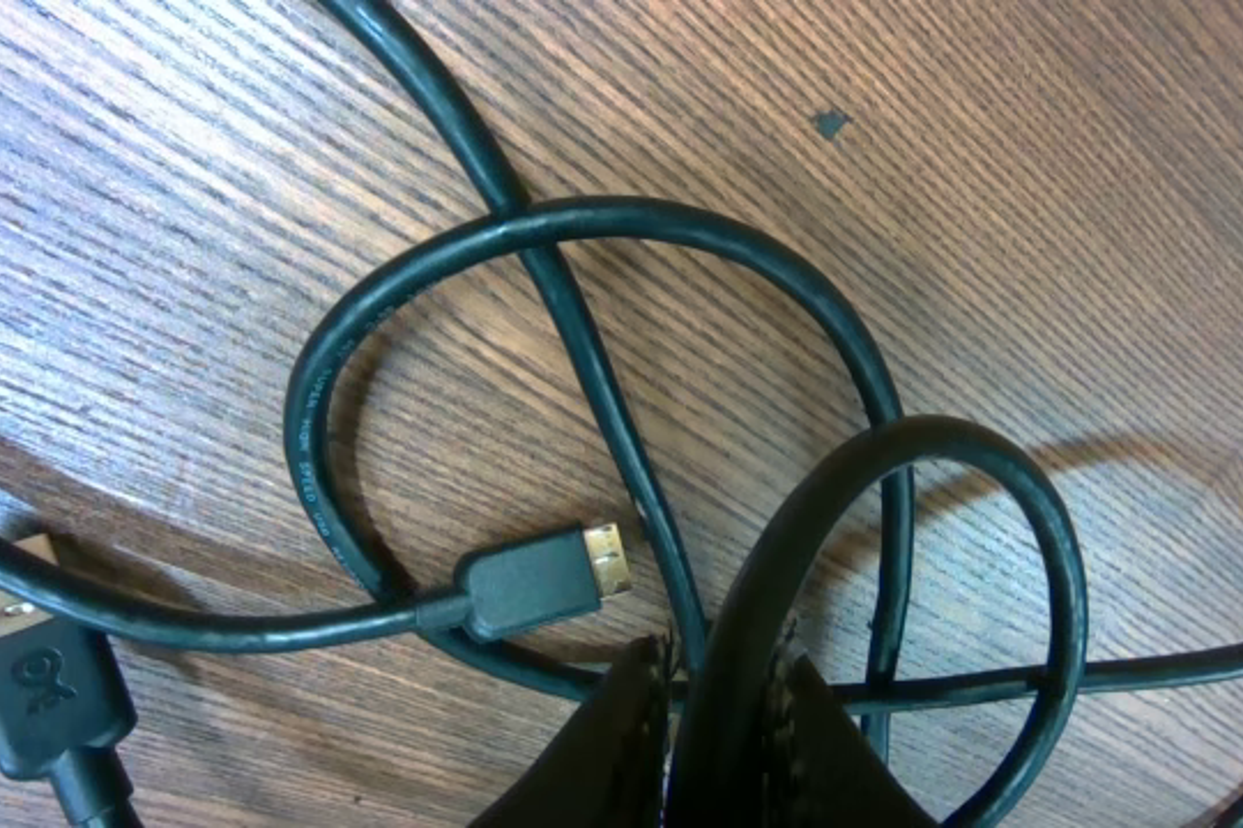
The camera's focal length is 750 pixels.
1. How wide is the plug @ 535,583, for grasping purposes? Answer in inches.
0.6 inches
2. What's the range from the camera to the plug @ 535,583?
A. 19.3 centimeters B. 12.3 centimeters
B
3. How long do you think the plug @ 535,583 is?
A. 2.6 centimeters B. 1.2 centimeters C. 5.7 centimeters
A
